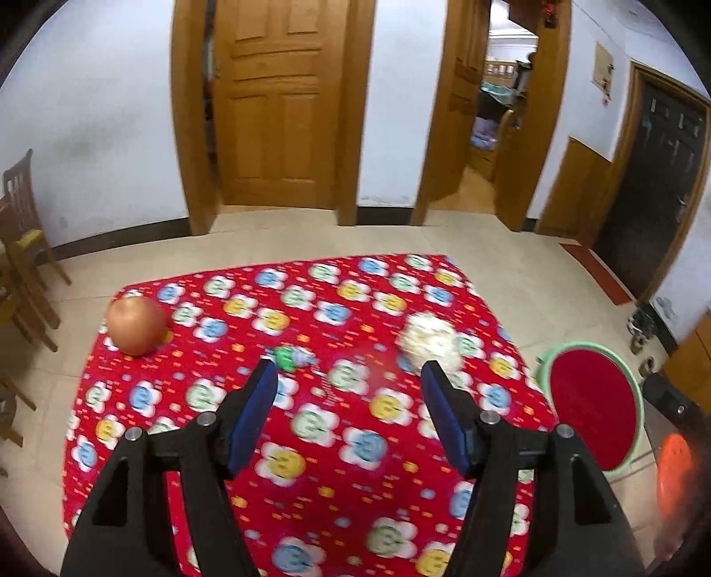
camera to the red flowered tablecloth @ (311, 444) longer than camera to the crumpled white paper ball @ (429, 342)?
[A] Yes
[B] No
[B]
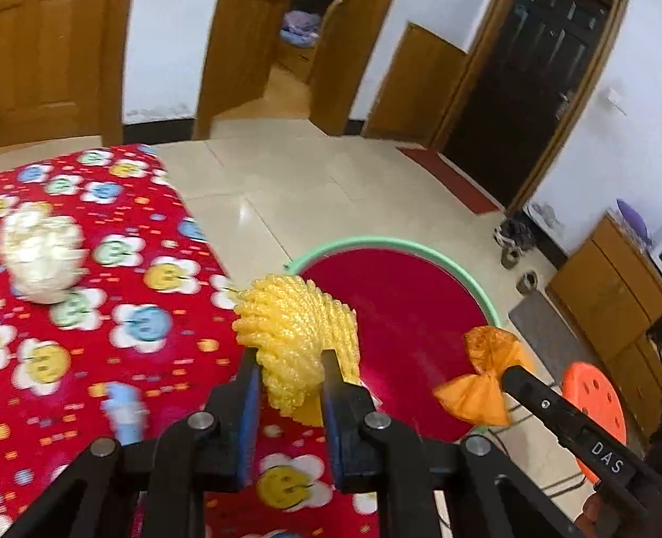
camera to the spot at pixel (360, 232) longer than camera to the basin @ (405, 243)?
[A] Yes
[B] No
[A]
